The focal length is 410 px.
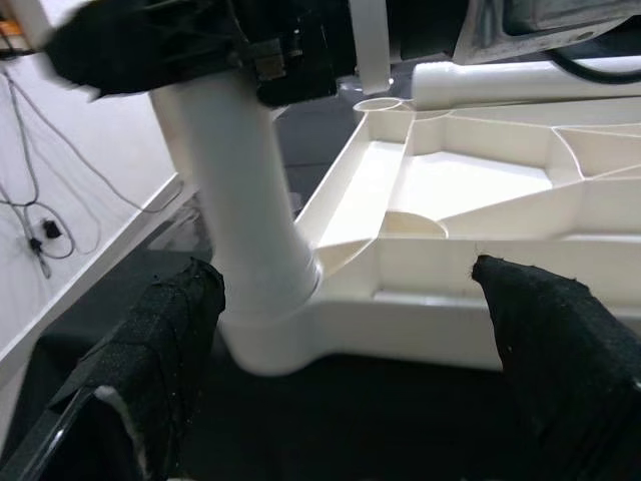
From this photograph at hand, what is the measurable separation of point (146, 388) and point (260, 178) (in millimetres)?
133

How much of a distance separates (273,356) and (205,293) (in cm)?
13.6

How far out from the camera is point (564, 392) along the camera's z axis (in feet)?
0.226

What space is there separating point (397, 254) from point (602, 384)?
0.166 m

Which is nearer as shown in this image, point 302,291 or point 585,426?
point 585,426

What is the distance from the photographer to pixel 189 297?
0.270 feet

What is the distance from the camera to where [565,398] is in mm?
68

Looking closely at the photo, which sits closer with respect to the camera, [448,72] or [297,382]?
[297,382]

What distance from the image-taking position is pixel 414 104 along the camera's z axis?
1.523 ft

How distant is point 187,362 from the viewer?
0.255ft

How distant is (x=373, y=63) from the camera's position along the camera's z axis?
14.6 centimetres

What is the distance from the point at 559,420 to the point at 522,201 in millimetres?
199

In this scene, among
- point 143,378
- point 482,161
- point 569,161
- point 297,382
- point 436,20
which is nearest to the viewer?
point 143,378

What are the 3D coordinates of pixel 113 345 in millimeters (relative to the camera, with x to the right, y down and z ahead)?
(-34, 17, 66)

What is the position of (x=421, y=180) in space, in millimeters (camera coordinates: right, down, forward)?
(87, -54, 355)

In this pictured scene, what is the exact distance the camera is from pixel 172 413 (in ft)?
0.234

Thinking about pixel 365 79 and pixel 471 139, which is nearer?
pixel 365 79

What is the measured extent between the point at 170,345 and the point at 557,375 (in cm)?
6.8

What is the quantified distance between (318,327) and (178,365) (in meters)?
0.146

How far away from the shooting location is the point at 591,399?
63 mm

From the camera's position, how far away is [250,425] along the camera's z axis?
226mm

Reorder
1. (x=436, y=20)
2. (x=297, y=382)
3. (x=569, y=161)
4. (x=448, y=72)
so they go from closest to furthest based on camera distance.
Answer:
(x=436, y=20) → (x=297, y=382) → (x=569, y=161) → (x=448, y=72)

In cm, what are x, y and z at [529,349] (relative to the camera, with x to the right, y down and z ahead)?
(4.1, 2.1, 7.9)
